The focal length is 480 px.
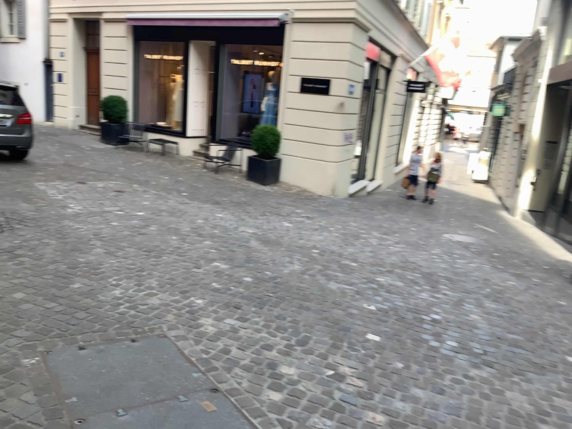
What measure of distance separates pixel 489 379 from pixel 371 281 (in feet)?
6.19

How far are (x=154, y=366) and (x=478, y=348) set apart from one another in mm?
2243

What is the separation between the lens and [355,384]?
2.66m

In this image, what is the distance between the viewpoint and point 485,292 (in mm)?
4918

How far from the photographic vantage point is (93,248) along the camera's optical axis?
462 cm

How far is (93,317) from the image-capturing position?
3.12 m

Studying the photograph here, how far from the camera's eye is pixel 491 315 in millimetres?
4215

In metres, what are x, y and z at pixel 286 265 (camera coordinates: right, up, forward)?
(0.05, -0.52, 4.86)

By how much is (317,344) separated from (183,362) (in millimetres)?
903

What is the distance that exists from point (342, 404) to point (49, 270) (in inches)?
105

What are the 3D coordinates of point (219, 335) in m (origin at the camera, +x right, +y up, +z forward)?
(-0.40, -0.78, 3.08)

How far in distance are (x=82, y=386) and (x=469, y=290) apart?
390 centimetres

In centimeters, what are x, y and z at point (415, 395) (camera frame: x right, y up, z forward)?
(74, -100, 262)

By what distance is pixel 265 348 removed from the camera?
2.96m

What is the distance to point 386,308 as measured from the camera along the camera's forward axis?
400 cm

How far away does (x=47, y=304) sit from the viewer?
127 inches

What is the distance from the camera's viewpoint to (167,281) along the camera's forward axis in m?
3.95
